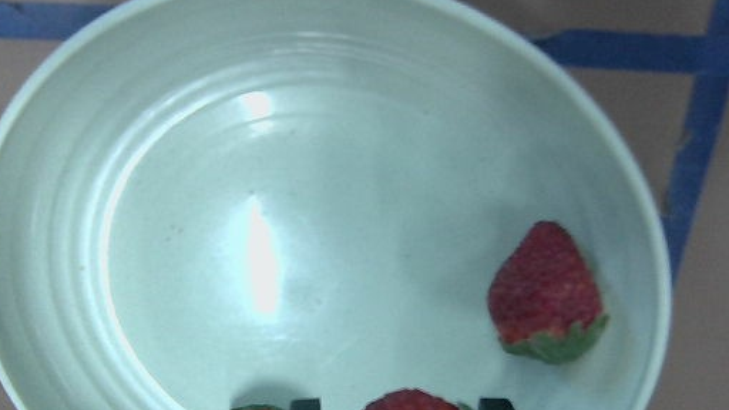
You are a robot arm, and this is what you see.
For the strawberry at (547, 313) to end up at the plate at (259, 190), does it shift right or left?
Left
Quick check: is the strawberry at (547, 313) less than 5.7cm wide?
Yes
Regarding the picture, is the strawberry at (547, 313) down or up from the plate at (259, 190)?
Down
